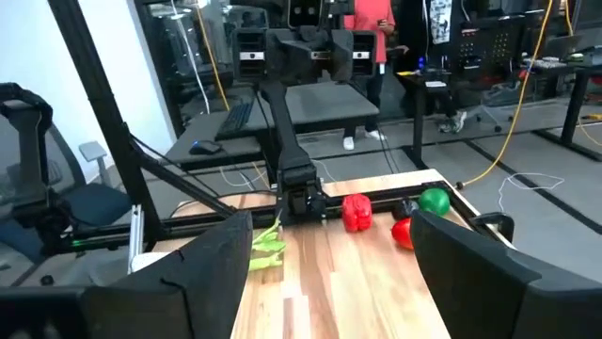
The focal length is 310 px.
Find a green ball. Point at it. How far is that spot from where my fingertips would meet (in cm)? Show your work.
Where the fingertips would meet: at (336, 221), depth ≈ 10.9 cm
Green ball: at (434, 201), depth ≈ 66.8 cm
Ahead = object depth - fingertip depth = 66.8 - 10.9 = 55.9 cm
Right of the fingertips ≈ 26.9 cm
Down from the fingertips ≈ 5.3 cm
Total distance = √(ahead² + right² + down²) = √(55.9² + 26.9² + 5.3²) = 62.3 cm
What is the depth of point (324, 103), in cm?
121.1
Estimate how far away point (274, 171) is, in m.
1.038
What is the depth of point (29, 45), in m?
1.984
